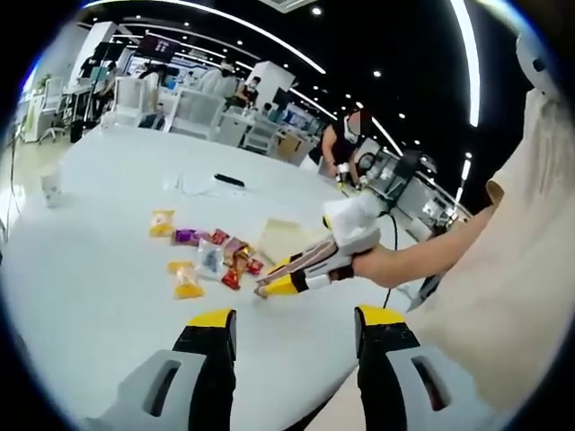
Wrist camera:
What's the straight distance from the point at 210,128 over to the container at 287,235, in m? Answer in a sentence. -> The distance of the point at 210,128 from the container at 287,235 is about 1.498 meters.
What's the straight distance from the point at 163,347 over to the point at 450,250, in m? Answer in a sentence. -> The distance of the point at 163,347 from the point at 450,250 is about 0.445 meters.
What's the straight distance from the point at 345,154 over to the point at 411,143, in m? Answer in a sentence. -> The distance of the point at 345,154 from the point at 411,143 is about 4.471 meters.
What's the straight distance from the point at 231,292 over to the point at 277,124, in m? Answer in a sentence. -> The distance of the point at 231,292 from the point at 277,124 is about 3.211 meters.
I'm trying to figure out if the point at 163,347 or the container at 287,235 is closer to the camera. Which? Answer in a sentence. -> Weighing the point at 163,347 against the container at 287,235 for camera distance, the nearer is the point at 163,347.
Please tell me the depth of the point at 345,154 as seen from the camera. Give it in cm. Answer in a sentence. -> In this image, the depth of the point at 345,154 is roughly 157.8 centimeters.
